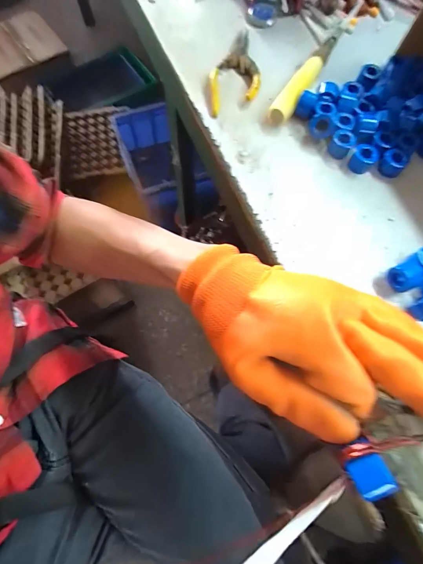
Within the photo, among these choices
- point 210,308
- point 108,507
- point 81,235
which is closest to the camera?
point 210,308

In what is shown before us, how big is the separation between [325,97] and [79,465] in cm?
53.8

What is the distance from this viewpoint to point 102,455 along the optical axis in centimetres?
34.7

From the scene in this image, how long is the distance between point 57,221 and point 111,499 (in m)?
0.324

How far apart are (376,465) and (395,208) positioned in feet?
0.900

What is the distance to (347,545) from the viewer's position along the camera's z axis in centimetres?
67.8

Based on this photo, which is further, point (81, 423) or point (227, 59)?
point (227, 59)

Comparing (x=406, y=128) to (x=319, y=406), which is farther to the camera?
(x=406, y=128)

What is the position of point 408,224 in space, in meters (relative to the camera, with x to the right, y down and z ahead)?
(0.216, -0.064, 0.324)

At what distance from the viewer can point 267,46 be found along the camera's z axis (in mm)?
424

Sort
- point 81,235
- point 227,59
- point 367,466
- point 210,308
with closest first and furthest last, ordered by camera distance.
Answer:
point 367,466, point 210,308, point 81,235, point 227,59

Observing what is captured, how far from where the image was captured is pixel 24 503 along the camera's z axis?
0.302 m

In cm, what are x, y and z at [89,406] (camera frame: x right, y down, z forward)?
(-14.8, 15.1, 35.7)

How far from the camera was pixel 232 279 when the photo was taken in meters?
0.213

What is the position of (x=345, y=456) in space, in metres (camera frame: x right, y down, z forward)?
(0.074, 0.097, 0.163)

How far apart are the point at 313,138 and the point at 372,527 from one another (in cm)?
36.2

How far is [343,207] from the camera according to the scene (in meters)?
0.327

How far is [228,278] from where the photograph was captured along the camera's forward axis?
215 mm

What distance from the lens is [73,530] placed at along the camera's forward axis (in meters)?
0.350

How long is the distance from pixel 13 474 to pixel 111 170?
969 millimetres

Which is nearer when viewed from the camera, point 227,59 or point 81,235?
point 81,235

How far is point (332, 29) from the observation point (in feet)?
1.424

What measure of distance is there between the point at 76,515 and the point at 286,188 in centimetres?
45.9
